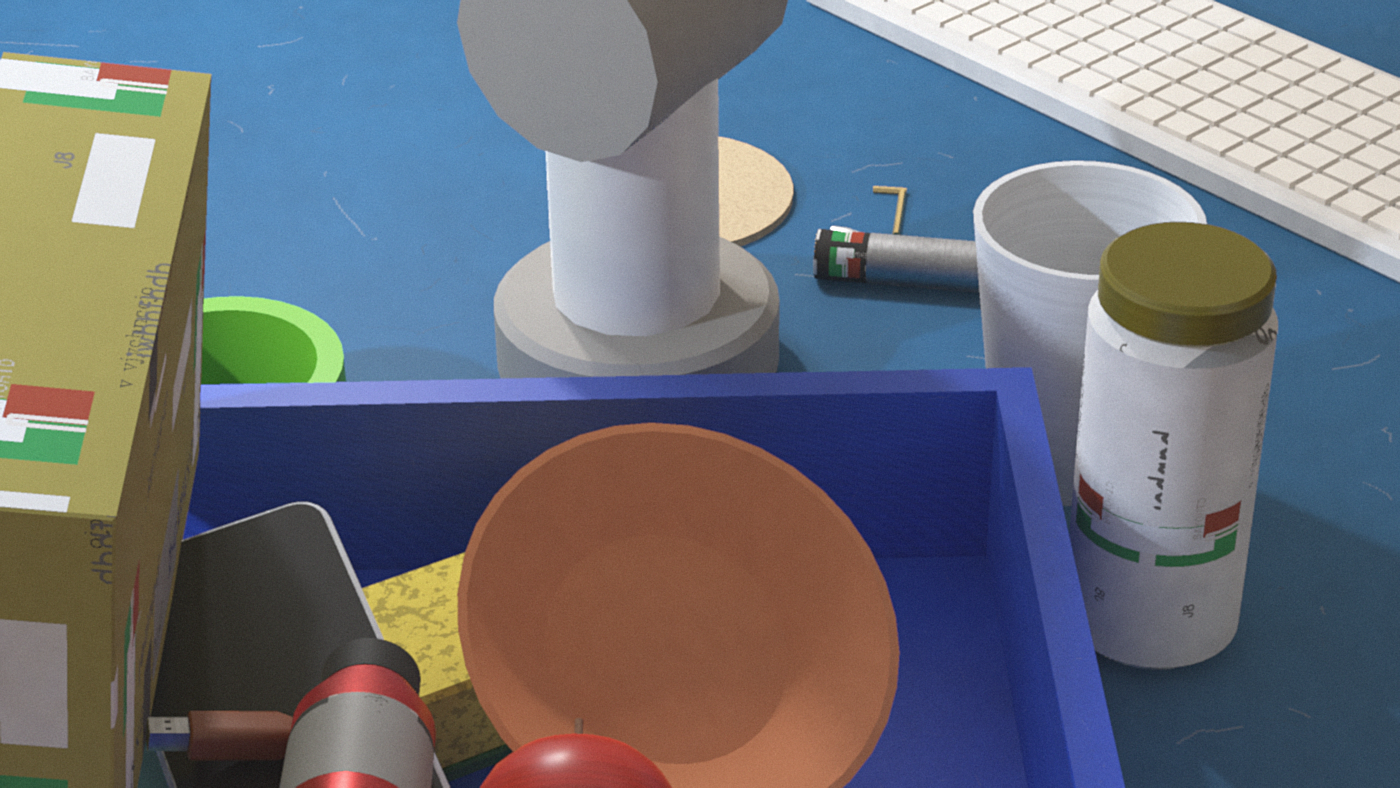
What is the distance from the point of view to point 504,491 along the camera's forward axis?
32.10 inches

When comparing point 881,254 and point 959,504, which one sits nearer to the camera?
point 959,504

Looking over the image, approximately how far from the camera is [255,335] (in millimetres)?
1002

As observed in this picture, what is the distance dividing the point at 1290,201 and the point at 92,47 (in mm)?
580

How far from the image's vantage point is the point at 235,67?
1.26 meters

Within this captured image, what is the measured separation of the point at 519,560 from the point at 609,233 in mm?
198

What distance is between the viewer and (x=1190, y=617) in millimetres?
873

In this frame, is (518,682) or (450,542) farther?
(450,542)

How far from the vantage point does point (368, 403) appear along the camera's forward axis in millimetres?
897

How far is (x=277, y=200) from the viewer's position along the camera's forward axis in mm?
1159

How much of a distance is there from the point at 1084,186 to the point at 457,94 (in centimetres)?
38.0

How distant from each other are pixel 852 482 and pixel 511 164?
327 millimetres

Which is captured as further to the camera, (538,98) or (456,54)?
(456,54)

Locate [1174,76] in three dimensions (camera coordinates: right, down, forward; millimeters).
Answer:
(219, -146, 1209)

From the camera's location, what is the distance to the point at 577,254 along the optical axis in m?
0.99

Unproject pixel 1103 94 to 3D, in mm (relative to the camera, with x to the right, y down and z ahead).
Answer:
(184, -136, 1195)

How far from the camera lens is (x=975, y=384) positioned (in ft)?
2.96
